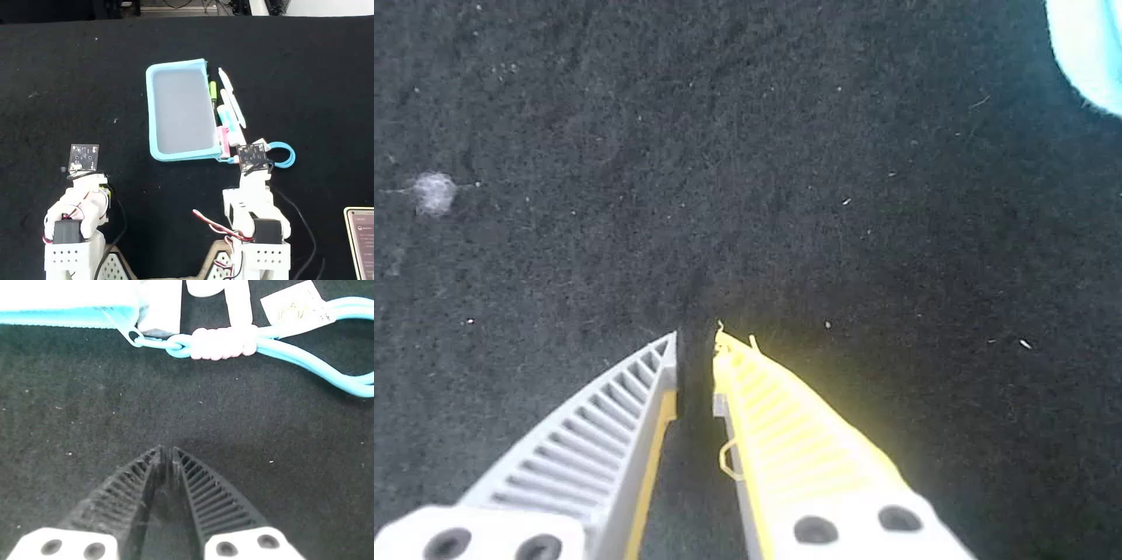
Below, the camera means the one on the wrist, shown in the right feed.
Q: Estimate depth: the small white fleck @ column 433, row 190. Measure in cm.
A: Approx. 14.1cm.
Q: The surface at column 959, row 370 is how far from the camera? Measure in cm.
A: Approx. 13.6cm.
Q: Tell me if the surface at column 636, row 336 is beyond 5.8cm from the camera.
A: Yep.
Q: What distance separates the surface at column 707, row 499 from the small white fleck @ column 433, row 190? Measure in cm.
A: Approx. 10.8cm.
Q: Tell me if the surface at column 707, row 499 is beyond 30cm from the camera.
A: Nope.
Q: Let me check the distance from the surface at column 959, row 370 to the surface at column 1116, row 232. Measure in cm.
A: Approx. 5.4cm.
